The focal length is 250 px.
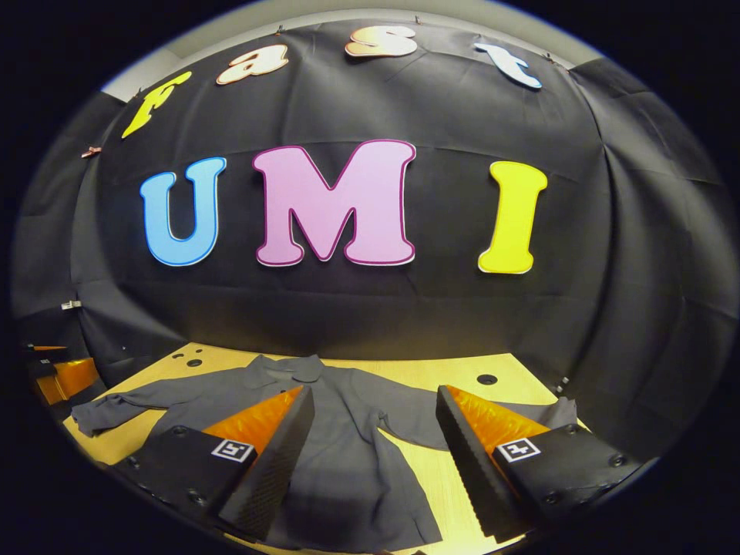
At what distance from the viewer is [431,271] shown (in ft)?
1.801

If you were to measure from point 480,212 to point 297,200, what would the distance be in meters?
0.404

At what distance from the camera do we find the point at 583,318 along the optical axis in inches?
22.49

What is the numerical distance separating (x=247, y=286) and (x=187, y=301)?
0.233m

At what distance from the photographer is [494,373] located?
0.569 metres

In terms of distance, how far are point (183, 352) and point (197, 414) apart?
38.5 centimetres

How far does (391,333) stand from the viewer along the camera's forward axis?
0.625 metres

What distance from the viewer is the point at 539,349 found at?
62.4 cm

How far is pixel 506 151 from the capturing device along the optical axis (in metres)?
0.462

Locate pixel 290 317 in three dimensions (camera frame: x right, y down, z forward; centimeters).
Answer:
(-20.5, 11.7, 60.5)

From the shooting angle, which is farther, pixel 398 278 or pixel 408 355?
pixel 408 355

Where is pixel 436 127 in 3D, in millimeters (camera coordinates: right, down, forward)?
(148, -388, 451)

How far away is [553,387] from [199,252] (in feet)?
3.859

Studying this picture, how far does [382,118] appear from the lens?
44.5 centimetres

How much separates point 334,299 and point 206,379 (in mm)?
433

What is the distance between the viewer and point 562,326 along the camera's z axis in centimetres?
59.3

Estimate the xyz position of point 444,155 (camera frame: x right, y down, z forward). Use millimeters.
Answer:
(163, -309, 470)

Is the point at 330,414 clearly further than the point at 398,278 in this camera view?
No

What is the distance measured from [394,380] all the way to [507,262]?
439 mm

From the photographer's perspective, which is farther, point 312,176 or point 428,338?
point 428,338

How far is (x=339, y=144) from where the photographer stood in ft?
1.515
